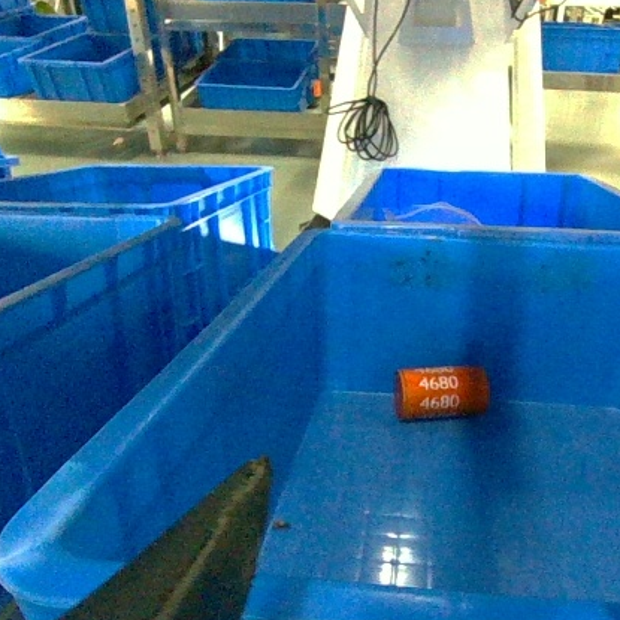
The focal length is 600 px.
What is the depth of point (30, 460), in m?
0.359
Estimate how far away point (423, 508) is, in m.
0.433
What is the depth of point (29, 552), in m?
0.151
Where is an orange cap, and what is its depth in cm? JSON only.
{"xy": [442, 392], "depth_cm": 52.7}
